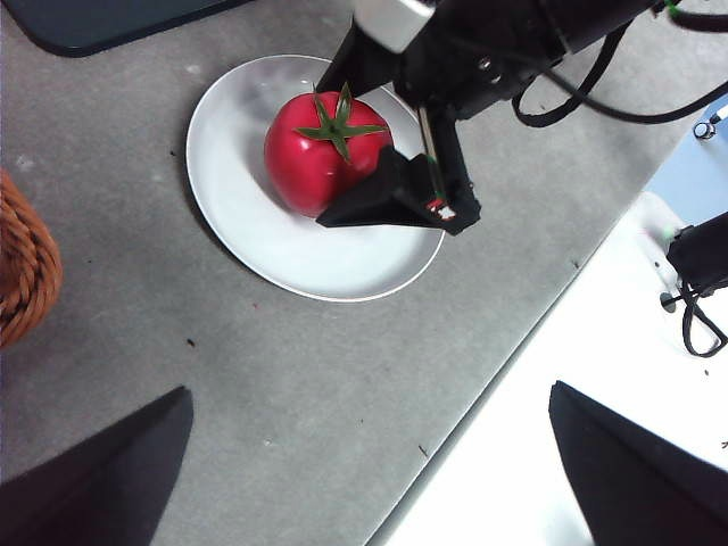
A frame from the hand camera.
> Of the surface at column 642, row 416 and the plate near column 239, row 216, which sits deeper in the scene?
The surface at column 642, row 416
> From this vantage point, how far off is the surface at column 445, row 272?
38.7 centimetres
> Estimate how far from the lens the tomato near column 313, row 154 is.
30.1 centimetres
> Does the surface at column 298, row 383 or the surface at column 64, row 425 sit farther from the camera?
The surface at column 298, row 383
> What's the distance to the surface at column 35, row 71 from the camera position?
30.8 centimetres
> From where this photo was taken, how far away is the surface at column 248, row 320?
31.3 centimetres
